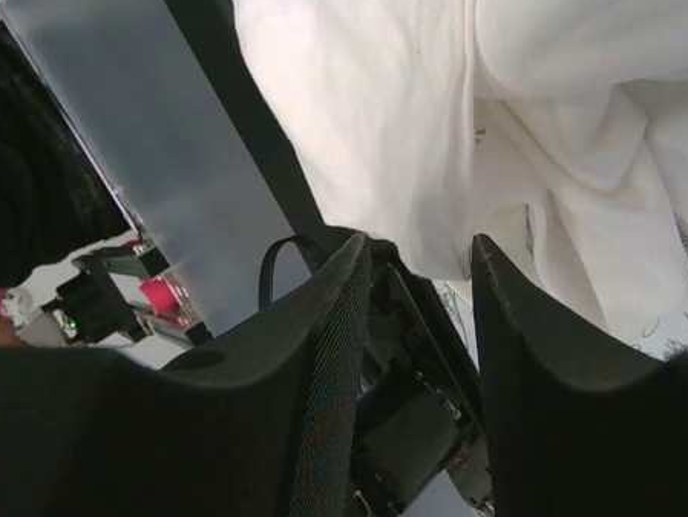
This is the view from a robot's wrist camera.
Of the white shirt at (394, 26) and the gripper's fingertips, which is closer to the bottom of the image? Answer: The gripper's fingertips
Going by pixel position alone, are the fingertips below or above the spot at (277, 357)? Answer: Above
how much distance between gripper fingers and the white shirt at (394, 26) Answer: About 2.6 in
